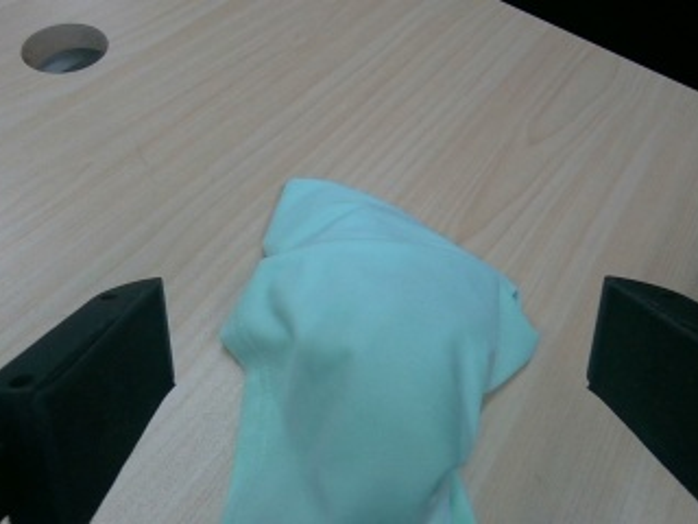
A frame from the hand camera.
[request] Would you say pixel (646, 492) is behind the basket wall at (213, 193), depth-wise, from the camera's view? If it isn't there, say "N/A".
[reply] N/A
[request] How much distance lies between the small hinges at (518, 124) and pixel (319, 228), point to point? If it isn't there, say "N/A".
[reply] N/A
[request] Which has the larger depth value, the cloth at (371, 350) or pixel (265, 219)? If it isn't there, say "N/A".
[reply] pixel (265, 219)
